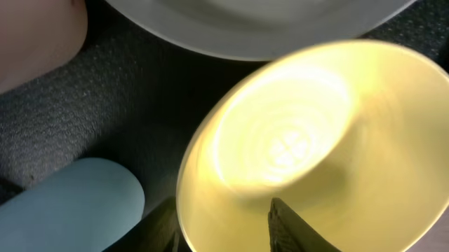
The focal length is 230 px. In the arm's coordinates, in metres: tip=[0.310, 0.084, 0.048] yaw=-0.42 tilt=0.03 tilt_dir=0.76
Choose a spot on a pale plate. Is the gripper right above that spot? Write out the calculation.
Pale plate: at (245, 20)
Going straight down, the gripper lands at: (221, 148)
Offset right in the image ≈ 0.012 m
Offset up in the image ≈ 0.074 m
Image right, in the arm's axes = (cos(yaw), sin(yaw)) = (cos(-0.42), sin(-0.42)) = (0.913, -0.408)
Image up, in the arm's axes = (-sin(yaw), cos(yaw)) = (0.408, 0.913)
Move = offset right * image right + offset up * image up = 0.012 * (0.913, -0.408) + 0.074 * (0.408, 0.913) = (0.041, 0.063) m
Target = tip + move = (0.310, 0.084) + (0.041, 0.063) = (0.351, 0.147) m
Distance to move = sqrt(0.041^2 + 0.063^2) = 0.075 m
Lined up (within 0.02 m)? 0.075 >= 0.02, so no
